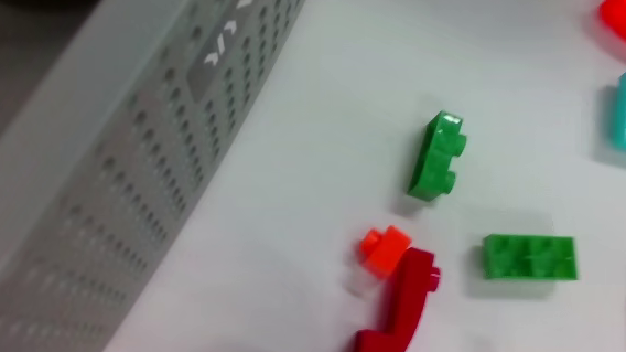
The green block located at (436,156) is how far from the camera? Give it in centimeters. 24.9 cm
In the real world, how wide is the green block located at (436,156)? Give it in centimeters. 1.4 cm
